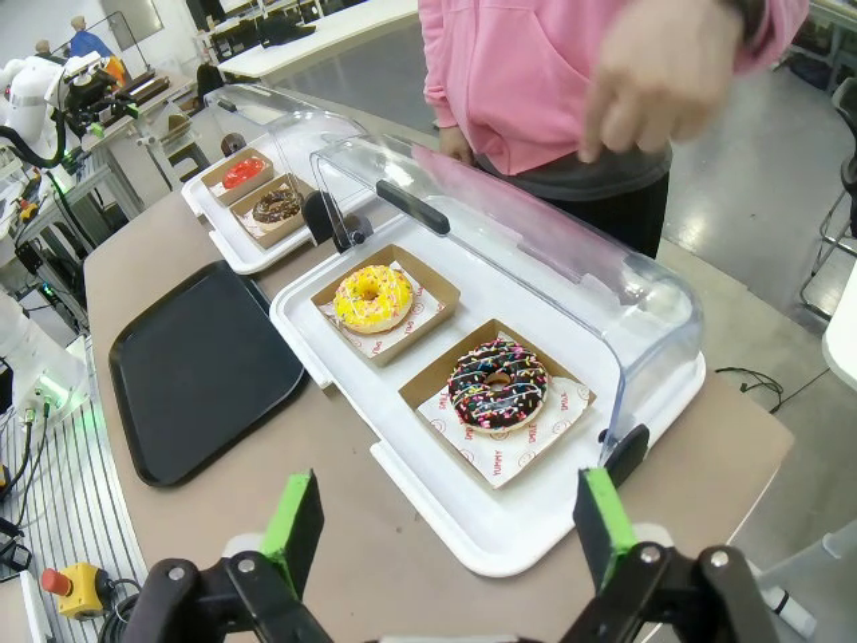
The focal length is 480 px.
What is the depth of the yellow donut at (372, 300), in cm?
56.4
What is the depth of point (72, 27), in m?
3.057
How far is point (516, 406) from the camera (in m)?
0.417
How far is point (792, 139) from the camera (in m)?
1.862
